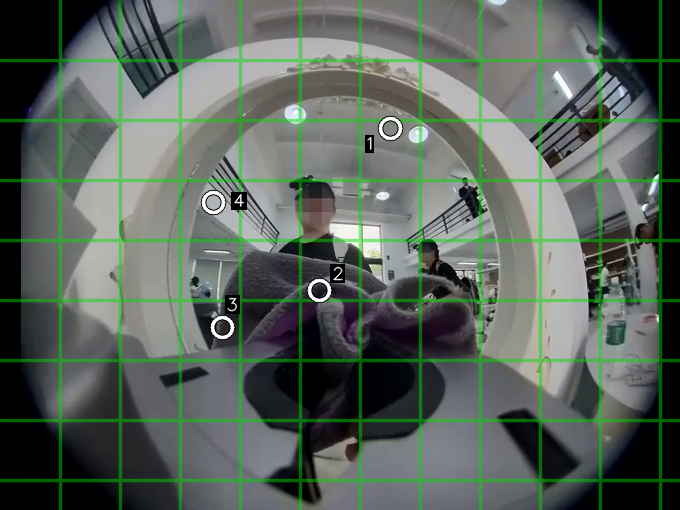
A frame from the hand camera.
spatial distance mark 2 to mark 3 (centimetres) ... 7
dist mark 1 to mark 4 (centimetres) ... 483
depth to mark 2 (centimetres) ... 9
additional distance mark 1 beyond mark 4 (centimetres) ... 108
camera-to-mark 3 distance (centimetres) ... 8
